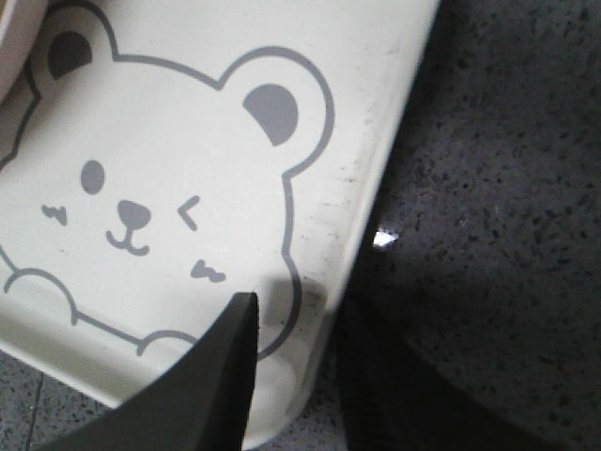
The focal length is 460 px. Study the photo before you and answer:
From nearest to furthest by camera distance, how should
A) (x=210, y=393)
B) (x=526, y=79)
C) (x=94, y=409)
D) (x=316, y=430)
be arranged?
1. (x=210, y=393)
2. (x=526, y=79)
3. (x=316, y=430)
4. (x=94, y=409)

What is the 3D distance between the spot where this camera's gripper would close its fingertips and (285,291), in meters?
0.013

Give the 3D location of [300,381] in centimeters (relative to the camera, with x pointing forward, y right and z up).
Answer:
(12.6, 0.0, -4.6)

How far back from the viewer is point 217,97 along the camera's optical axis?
0.434 ft

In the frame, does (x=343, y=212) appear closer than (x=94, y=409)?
Yes

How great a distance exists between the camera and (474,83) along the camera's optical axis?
11.1 cm

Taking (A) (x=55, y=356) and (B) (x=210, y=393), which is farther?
(A) (x=55, y=356)

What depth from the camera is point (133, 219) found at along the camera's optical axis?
0.144m

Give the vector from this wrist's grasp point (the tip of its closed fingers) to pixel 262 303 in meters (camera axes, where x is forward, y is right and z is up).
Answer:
(0.012, -0.011, 0.004)

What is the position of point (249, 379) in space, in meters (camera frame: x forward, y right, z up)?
(0.101, -0.011, -0.036)

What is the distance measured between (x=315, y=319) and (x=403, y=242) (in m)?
0.032

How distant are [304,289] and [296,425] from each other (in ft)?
0.129

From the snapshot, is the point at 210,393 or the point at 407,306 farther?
the point at 407,306

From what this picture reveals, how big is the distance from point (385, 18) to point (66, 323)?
13.6 centimetres

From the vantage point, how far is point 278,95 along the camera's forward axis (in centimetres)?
12.7

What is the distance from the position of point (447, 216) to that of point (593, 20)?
0.053 m

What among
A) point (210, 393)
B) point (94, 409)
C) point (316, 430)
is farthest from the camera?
point (94, 409)

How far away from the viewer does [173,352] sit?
0.469 feet

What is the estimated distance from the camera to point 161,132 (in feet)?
0.455

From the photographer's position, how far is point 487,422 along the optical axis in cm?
6.5

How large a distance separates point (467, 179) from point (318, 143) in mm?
39

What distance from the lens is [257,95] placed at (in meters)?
0.128

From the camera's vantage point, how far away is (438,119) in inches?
4.52

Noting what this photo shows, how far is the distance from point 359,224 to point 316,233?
15 millimetres

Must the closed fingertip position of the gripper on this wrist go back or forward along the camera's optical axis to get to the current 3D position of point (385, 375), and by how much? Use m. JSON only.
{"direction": "back", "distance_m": 0.041}

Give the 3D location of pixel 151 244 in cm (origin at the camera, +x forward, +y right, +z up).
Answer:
(14.3, -4.5, -1.0)

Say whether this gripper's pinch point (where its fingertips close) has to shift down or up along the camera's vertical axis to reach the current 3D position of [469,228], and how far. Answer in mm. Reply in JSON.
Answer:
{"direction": "up", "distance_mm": 26}
